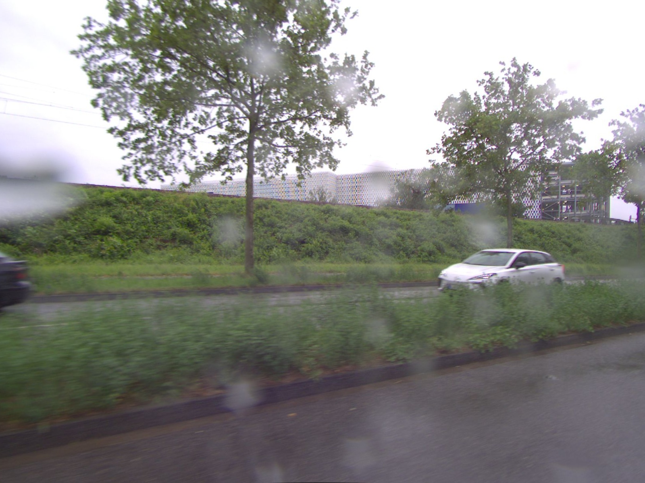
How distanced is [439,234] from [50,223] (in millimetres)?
32099

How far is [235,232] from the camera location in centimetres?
2901

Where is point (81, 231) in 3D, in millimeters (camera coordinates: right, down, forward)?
(-14761, -569, 24252)

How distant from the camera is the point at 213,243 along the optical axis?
2456cm

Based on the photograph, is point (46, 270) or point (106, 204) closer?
point (46, 270)

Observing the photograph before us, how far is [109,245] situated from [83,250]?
1.38 m

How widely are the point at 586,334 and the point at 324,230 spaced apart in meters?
26.4

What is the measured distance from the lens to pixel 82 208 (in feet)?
85.0

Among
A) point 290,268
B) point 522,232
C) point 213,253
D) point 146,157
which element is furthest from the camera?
point 522,232

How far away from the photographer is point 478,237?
42.5m

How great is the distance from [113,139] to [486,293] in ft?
36.9

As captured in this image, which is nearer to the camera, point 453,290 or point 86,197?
point 453,290

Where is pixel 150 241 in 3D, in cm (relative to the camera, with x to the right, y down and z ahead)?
(-1101, -1, 2527)

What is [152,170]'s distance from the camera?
13080 mm

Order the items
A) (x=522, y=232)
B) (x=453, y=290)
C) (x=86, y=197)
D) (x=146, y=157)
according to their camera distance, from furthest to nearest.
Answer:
(x=522, y=232), (x=86, y=197), (x=146, y=157), (x=453, y=290)

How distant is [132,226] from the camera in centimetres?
2581

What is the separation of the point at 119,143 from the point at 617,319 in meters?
13.5

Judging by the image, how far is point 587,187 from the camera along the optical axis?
3010 centimetres

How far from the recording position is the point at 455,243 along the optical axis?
38923mm

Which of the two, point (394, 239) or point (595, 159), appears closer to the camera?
point (595, 159)

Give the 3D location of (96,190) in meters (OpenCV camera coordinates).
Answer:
(-16.02, -3.46, 28.15)

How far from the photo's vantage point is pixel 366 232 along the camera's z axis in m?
35.2

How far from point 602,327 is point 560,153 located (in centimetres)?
1858
